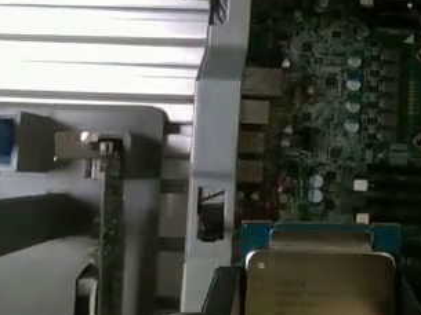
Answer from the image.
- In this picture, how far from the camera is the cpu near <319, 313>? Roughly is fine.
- The depth of the cpu near <319, 313> is 143 millimetres.
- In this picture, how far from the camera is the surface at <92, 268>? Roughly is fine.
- The depth of the surface at <92, 268> is 308 millimetres.
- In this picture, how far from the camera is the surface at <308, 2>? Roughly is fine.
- The depth of the surface at <308, 2> is 348 millimetres.
